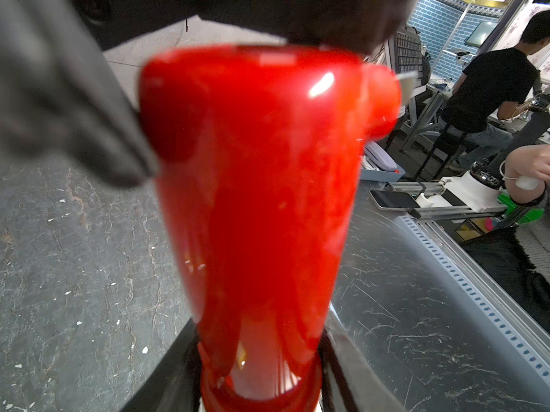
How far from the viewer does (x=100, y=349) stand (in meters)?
0.294

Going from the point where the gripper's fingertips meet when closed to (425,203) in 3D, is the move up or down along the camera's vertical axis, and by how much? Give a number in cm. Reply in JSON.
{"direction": "up", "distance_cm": 5.6}

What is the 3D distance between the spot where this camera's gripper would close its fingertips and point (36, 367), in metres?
0.352

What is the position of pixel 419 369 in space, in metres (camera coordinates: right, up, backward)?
(0.229, -0.244, -0.392)

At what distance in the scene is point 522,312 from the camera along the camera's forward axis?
53.4 centimetres

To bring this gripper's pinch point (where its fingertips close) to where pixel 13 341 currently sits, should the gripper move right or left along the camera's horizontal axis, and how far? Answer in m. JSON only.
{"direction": "left", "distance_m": 0.320}

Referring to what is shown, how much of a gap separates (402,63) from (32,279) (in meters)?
0.882

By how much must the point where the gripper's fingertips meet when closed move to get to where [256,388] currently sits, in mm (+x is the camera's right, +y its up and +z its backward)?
(0, -2, 30)

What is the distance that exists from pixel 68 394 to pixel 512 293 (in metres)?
0.891

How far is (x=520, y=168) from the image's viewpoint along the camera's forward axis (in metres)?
0.695

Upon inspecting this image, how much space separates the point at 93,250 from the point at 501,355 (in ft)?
2.431

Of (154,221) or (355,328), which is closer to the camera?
(355,328)

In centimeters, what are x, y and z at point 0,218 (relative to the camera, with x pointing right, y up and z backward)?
(-47.6, -2.0, -37.2)

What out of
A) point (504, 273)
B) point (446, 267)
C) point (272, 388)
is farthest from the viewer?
point (504, 273)

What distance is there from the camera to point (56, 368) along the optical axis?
0.269 m

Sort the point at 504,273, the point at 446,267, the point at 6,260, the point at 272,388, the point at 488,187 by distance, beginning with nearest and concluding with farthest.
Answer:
the point at 272,388
the point at 6,260
the point at 446,267
the point at 504,273
the point at 488,187

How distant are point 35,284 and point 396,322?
588mm

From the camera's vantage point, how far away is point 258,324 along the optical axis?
0.058m

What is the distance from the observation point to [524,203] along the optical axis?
72.7cm

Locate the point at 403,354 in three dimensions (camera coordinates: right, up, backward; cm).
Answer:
(20.9, -22.8, -40.2)

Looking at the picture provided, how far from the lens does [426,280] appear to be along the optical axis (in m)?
0.534

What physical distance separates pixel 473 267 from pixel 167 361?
753 mm

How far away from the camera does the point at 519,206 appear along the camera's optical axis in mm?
803

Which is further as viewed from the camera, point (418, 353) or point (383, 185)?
point (383, 185)

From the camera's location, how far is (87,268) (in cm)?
35.6

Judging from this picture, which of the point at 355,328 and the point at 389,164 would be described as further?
the point at 389,164

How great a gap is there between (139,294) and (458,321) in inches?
23.00
